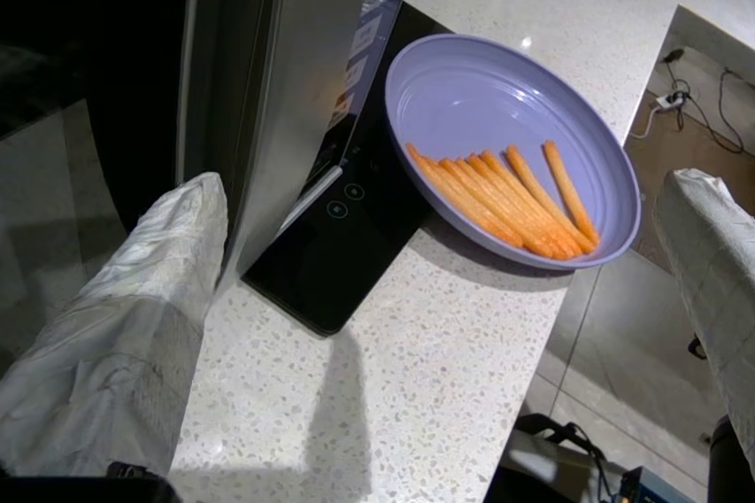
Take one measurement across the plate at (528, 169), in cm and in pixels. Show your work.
True size ≈ 19.1 cm
Endpoints: (391, 64), (628, 246)
Apparent size = √((628 - 391)² + (246 - 64)²) = 299 px
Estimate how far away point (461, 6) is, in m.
0.51
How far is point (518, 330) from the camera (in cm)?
32.4
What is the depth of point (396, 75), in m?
0.37
